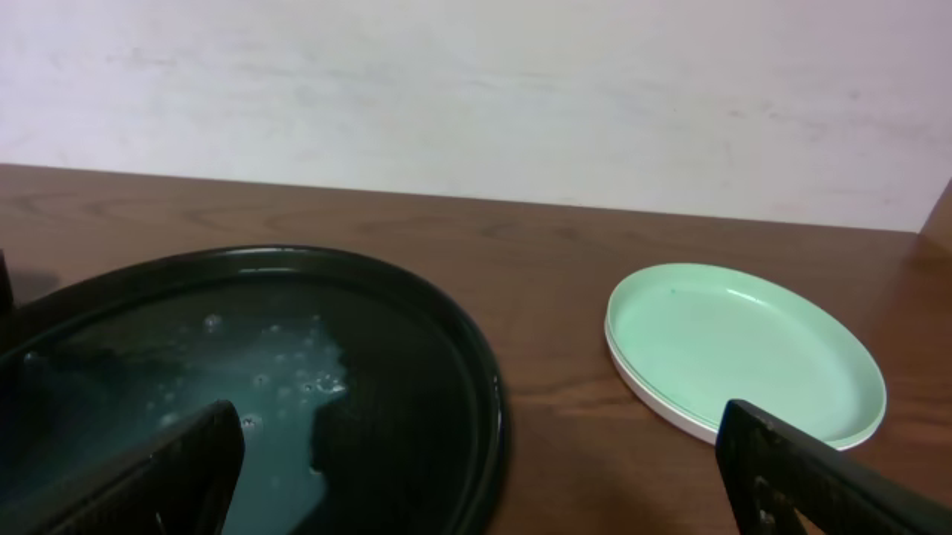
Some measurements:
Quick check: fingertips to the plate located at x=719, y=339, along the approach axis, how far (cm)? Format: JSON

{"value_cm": 25.5}

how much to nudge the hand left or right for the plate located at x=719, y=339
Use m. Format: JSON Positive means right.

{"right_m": 0.197}

